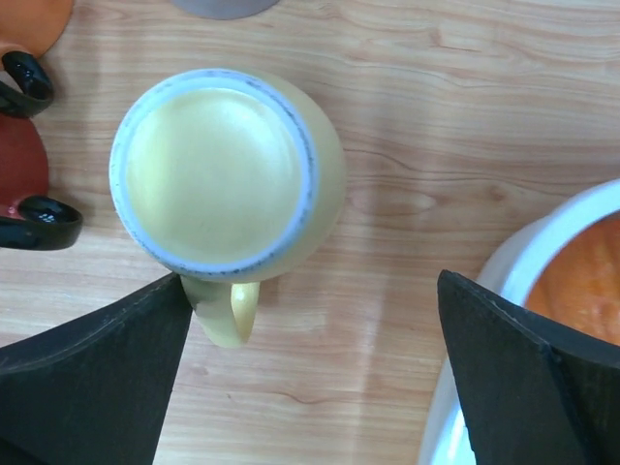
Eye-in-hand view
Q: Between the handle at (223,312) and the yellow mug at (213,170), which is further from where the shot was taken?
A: The handle
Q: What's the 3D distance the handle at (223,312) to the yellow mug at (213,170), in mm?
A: 60 mm
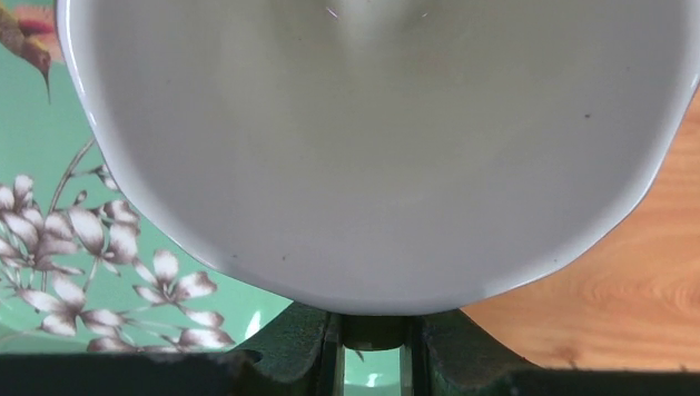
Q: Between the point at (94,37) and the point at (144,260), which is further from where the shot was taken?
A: The point at (144,260)
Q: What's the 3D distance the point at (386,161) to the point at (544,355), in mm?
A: 233 mm
